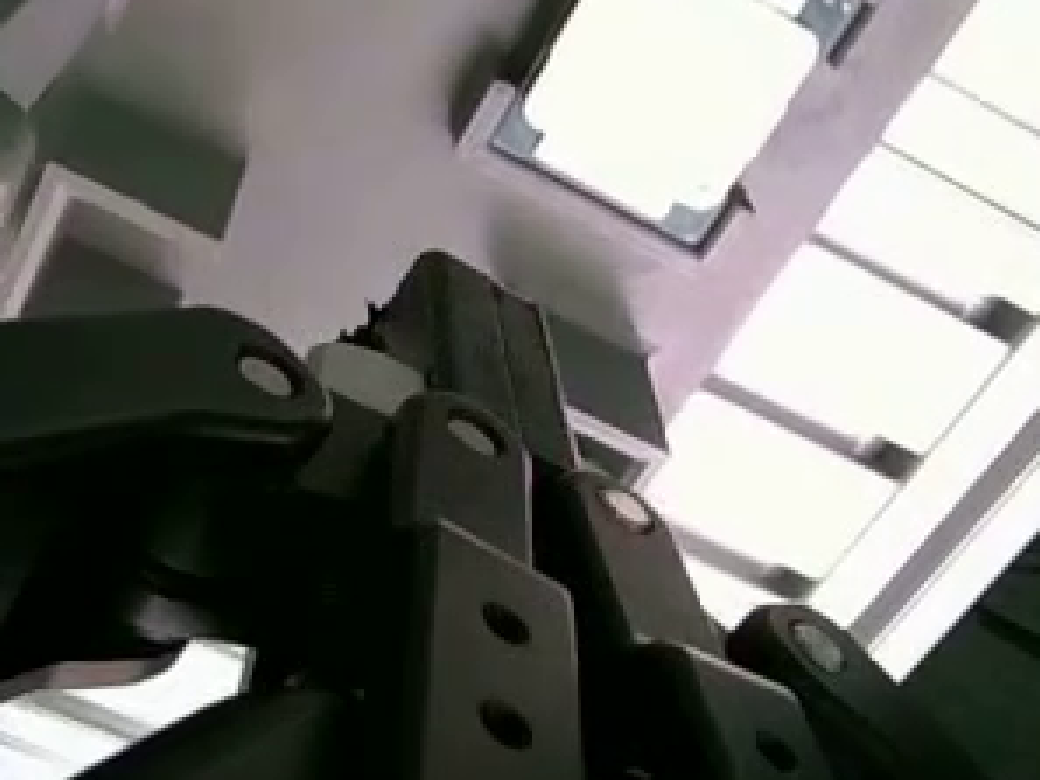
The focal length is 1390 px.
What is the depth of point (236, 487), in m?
0.112
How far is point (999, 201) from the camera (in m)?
0.283
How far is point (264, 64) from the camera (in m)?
0.266
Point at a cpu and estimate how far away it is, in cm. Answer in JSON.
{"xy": [660, 78], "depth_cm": 25.0}
